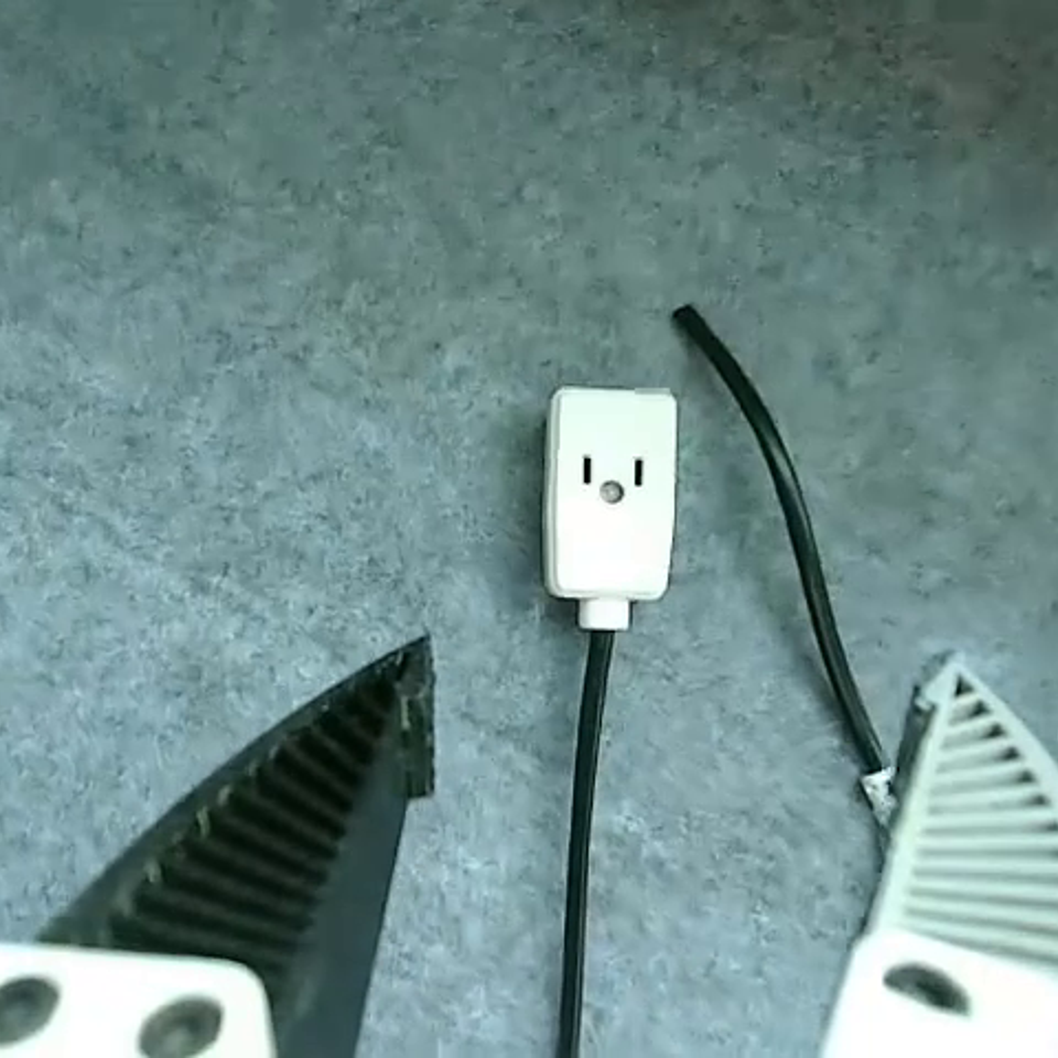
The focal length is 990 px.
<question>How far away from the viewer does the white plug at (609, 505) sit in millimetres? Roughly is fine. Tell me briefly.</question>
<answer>Close to 227 millimetres.</answer>
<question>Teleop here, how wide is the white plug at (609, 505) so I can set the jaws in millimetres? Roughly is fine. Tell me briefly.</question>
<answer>Roughly 29 millimetres.</answer>
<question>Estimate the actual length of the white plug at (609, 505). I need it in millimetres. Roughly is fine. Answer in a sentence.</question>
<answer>I'd say 55 millimetres.</answer>
